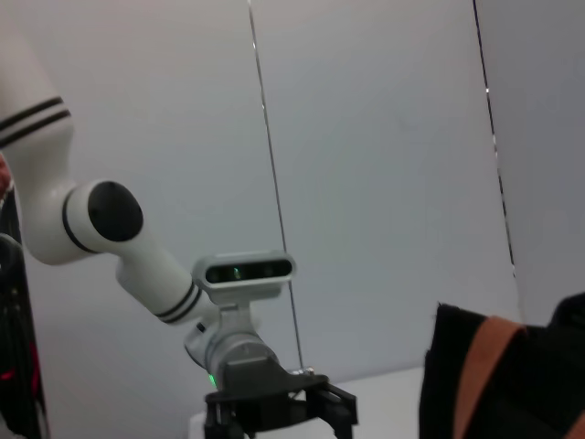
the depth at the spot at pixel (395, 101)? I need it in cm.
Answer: Somewhere near 95.5cm.
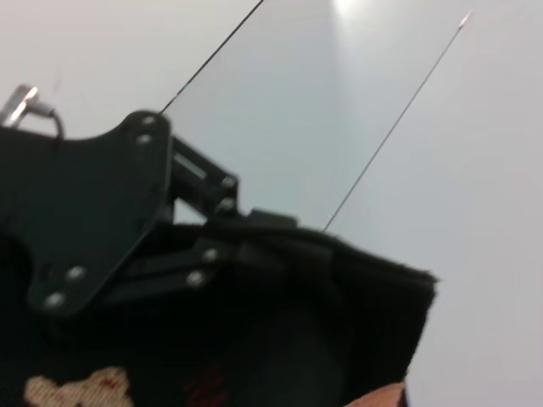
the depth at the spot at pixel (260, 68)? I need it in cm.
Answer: Somewhere near 82.4cm.
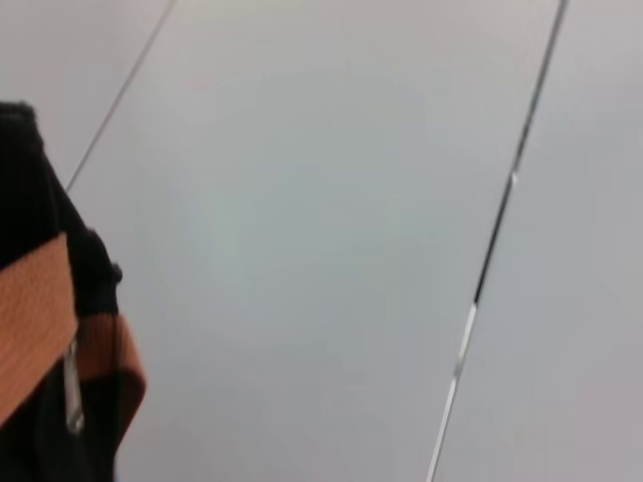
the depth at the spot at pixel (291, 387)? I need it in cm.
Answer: Somewhere near 45.7cm.
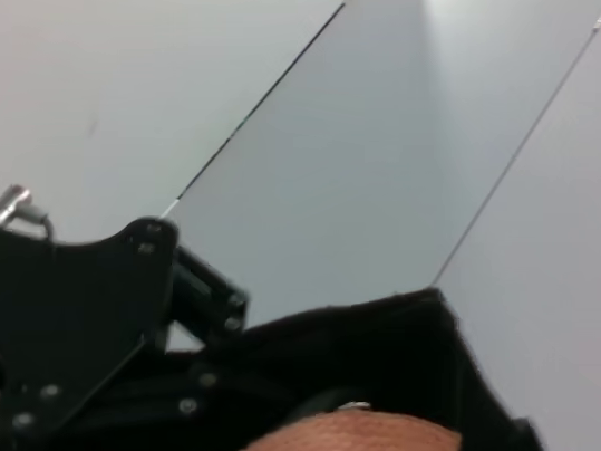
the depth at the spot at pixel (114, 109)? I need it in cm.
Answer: Somewhere near 81.5cm.
